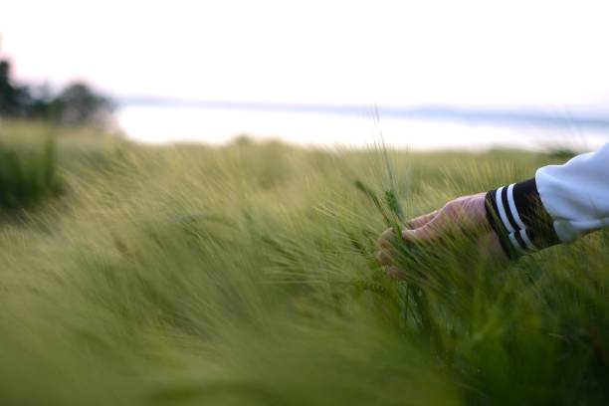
- Camera-to-striped cuff range (mm)? Roughly is fine. Number only.
= 1028
- What depth does the camera see pixel 142,234 at (mm)? Roughly is fine. Number only.
= 1211
- Measure how far the striped cuff at 519,218 and pixel 117,329 are from each other. (Unit: mm) Roughly is fine. Number only.
= 468
- Determine whether pixel 240,241 is positioned at a distance of less than 2000 millimetres from the camera.
= Yep
- So how far away from us is pixel 117,329 in this picture (mm)? Roughly is fine. Number only.
= 1007
- What's the camera depth reading for pixel 517,323 (mm)? Roughly is fine. Number only.
= 927
